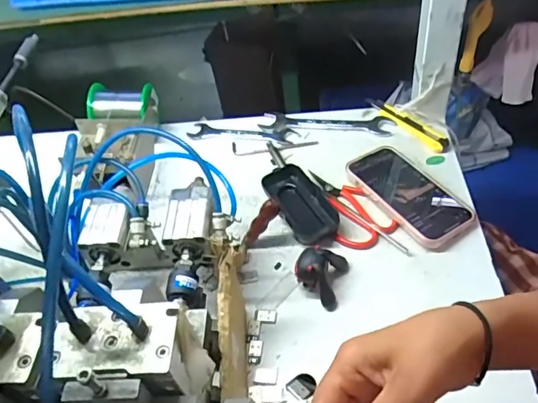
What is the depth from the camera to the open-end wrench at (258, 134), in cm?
65.7
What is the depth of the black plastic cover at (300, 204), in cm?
55.3
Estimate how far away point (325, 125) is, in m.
0.65
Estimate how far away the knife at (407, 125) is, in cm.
64.1
